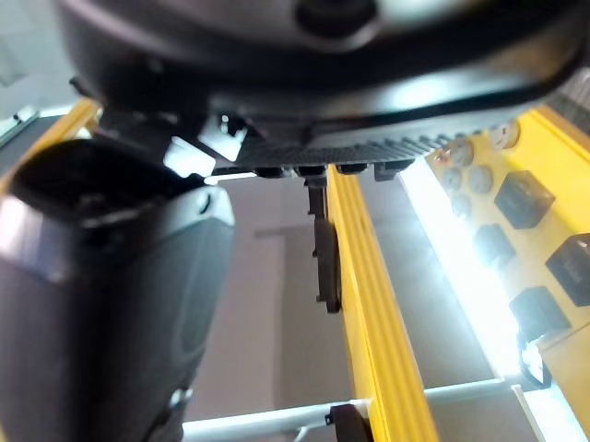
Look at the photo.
So how far away from us is the spot at (496, 46) in this picture?
=> 1.6 inches.
Distance of the spot at (275, 270) from the lens?
=> 40.8 inches.
Identify whichever of the spot at (472, 127) and the spot at (382, 264) lies farther from the camera.
=> The spot at (382, 264).
